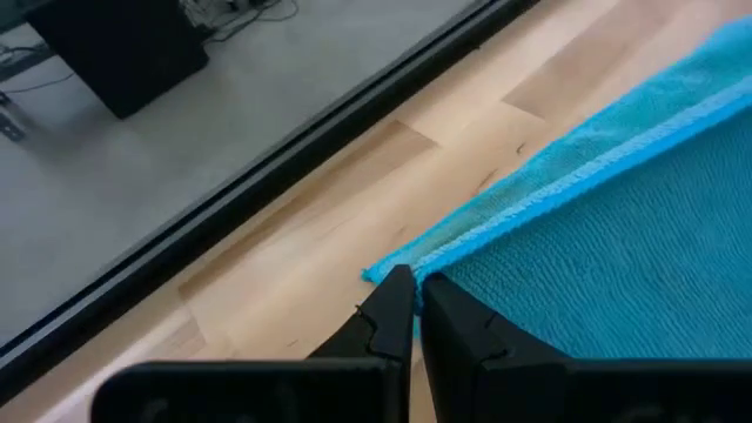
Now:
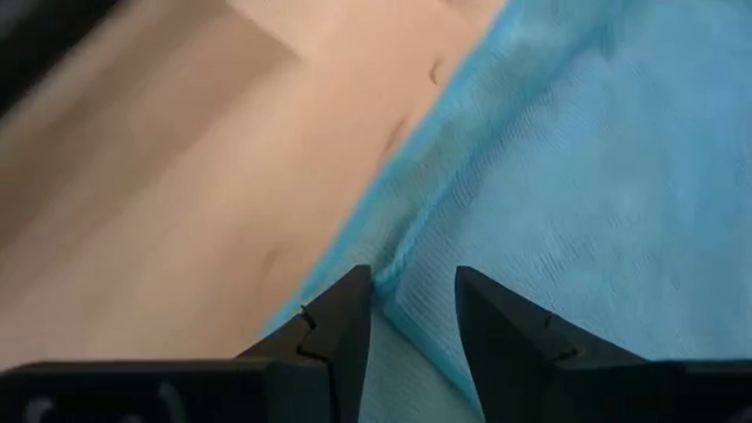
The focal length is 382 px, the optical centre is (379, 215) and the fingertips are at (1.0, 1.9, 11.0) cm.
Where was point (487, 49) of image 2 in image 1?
[561, 137]
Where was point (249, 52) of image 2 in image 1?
[413, 145]
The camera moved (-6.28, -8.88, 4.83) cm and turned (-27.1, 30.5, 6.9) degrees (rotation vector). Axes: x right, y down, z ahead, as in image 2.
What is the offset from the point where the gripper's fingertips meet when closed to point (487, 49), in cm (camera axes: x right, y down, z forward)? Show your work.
In image 1: (561, 137)
Lens distortion: small
Corrected for the turn = (561, 137) rotated by (27.1, -30.5, -6.9) degrees = (334, -85)
Shift in x = 334 - 487 = -153 px
Pixels from centre = 334 - 379 = -45 px
Depth = (focal length · move right - pixels from centre · move ahead) / shift = (382 · (-6.28) - (-45) · 4.83) / (-153) = (-2398.96 - (-217.35)) / (-153) = -2181.61 / (-153) = 14.3 cm
Right of the camera = (x - centre x) · depth / focal length = (487 - 379) · 14.3 / 382 = 4.0 cm
Down from the camera = (y - centre y) · depth / focal length = (49 - 215) · 14.3 / 382 = -6.2 cm
Offset = (right, down, depth) - fingertips = (4.0, -6.2, 14.3) - (1.0, 1.9, 11.0) = (3.0, -8.1, 3.3) cm
Between the fingers? no
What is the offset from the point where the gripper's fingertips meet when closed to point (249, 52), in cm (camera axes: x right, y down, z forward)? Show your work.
In image 1: (413, 145)
Lens distortion: small
Corrected for the turn = (413, 145) rotated by (27.1, -30.5, -6.9) degrees = (145, -98)
Shift in y = -98 - 52 = -150 px
Pixels from centre = -98 - 215 = -313 px
Depth = (focal length · move down - pixels from centre · move ahead) / shift = (382 · (-8.88) - (-313) · 4.83) / (-150) = (-3392.16 - (-1511.79)) / (-150) = -1880.37 / (-150) = 12.5 cm
Right of the camera = (x - centre x) · depth / focal length = (249 - 379) · 12.5 / 382 = -4.3 cm
Down from the camera = (y - centre y) · depth / focal length = (52 - 215) · 12.5 / 382 = -5.3 cm
Offset = (right, down, depth) - fingertips = (-4.3, -5.3, 12.5) - (1.0, 1.9, 11.0) = (-5.3, -7.2, 1.5) cm
Between the fingers? no
